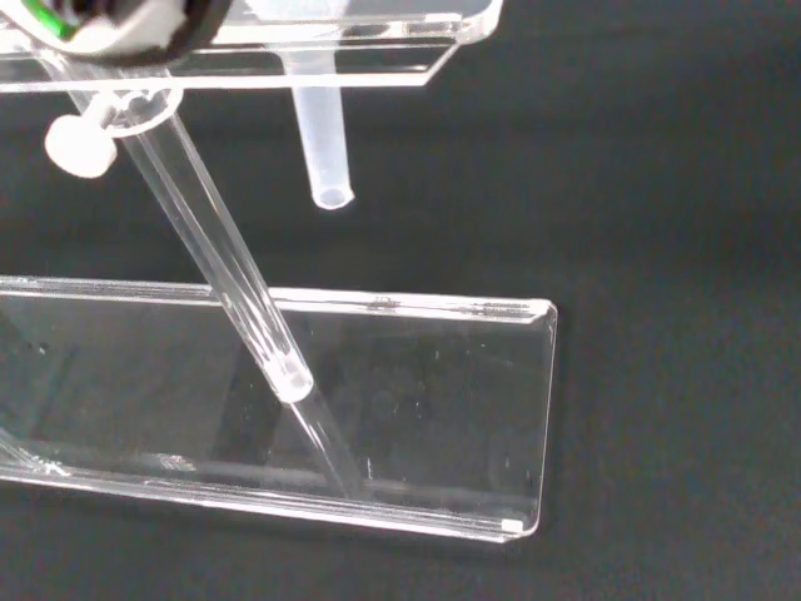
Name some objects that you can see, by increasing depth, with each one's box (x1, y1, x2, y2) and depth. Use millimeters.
- translucent plastic tube: [124, 115, 314, 403], 200 mm
- clear acrylic rack: [0, 0, 557, 542], 292 mm

